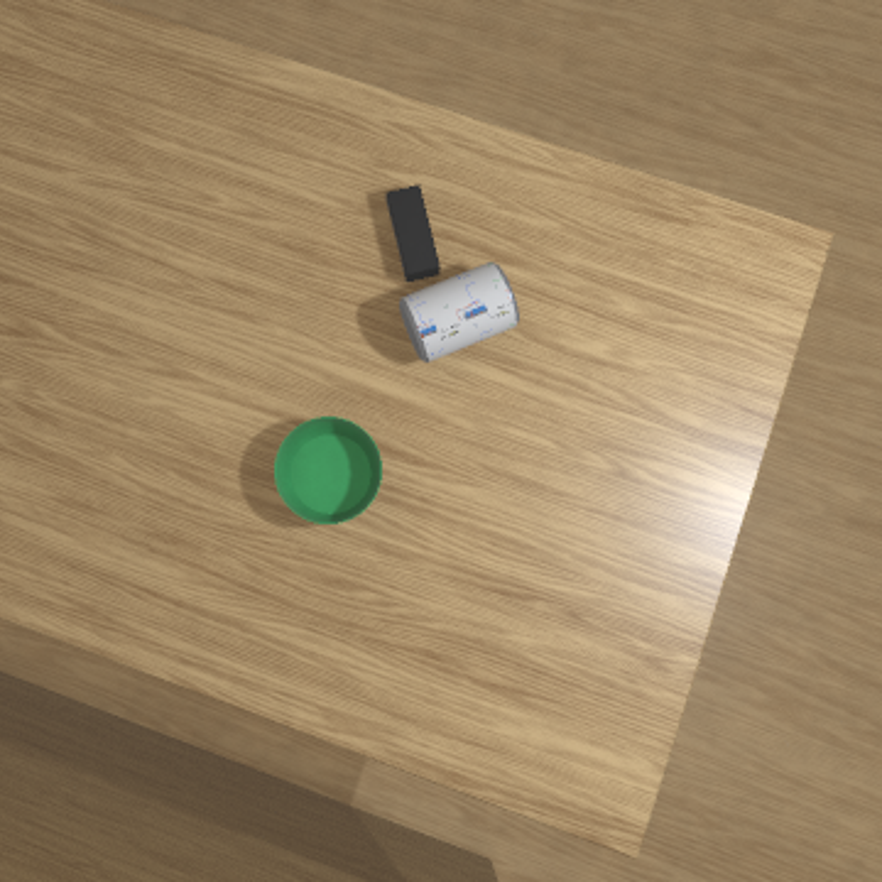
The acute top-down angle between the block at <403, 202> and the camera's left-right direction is 76 degrees.
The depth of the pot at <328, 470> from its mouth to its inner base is 4.3 cm.
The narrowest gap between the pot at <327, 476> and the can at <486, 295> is 9.8 cm.
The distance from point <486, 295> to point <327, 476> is 25.6 cm.
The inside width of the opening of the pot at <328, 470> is 11.1 cm.
